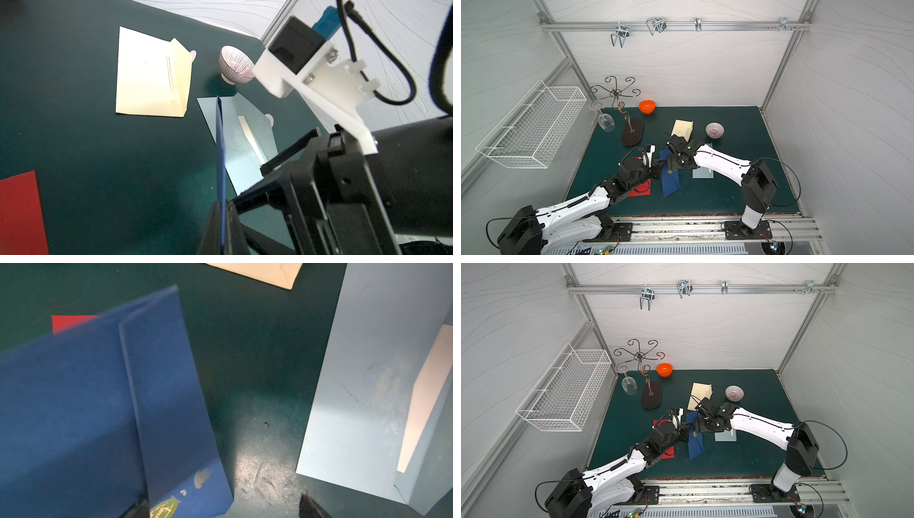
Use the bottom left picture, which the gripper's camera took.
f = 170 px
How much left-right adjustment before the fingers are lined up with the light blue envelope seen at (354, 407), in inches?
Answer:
5.3 to the right
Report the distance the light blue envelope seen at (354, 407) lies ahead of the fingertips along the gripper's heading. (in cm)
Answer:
9.4
